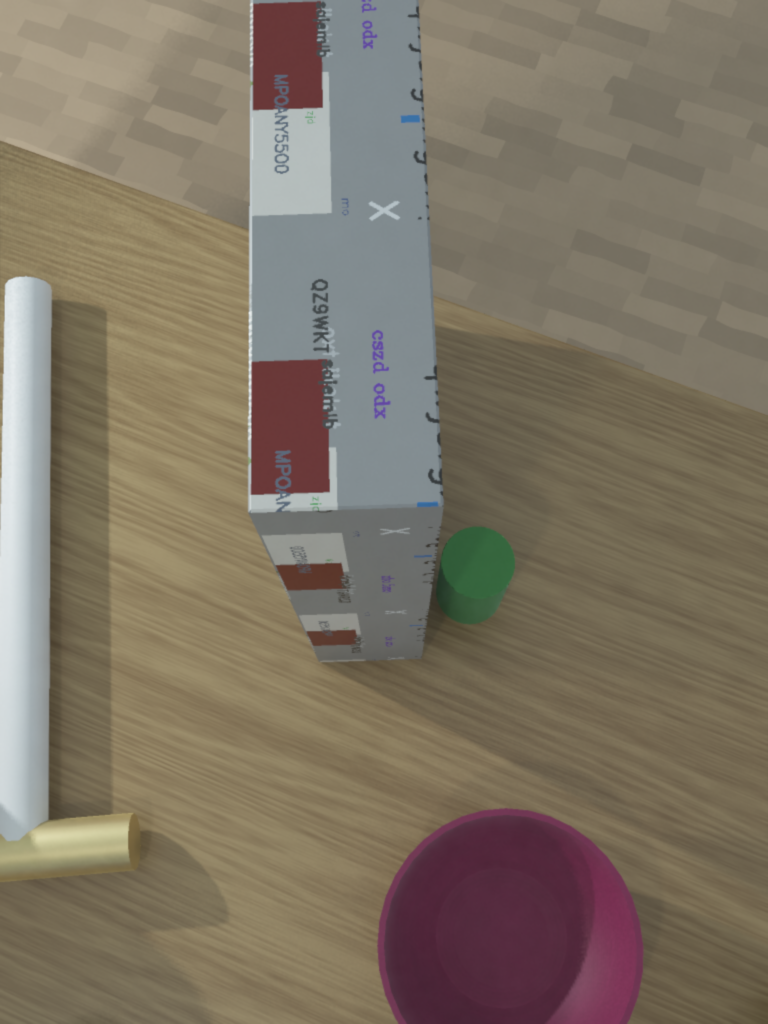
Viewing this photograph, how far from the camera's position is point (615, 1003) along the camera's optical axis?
47.8cm

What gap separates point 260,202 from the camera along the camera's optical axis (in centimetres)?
31.9

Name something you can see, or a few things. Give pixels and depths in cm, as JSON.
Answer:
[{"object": "box", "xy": [343, 323], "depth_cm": 30.7}]

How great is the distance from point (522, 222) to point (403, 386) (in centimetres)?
113.7

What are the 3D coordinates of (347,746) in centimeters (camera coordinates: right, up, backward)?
(-1.9, -12.0, -54.5)

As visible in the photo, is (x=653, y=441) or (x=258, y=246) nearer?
(x=258, y=246)

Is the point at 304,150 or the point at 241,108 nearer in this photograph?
the point at 304,150

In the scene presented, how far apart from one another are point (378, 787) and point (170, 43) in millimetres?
1238

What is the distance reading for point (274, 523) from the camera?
30.3 centimetres

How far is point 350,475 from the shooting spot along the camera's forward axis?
29.4cm

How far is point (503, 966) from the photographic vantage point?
1.678 feet

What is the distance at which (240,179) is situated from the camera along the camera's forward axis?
1396 millimetres

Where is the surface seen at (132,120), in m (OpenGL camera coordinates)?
(-0.336, 0.522, -1.423)

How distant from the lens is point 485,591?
0.50m

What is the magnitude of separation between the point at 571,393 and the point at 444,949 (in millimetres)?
300

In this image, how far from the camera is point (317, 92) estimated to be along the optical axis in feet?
1.08

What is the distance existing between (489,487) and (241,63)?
1078 mm

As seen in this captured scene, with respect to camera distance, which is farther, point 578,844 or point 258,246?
point 578,844
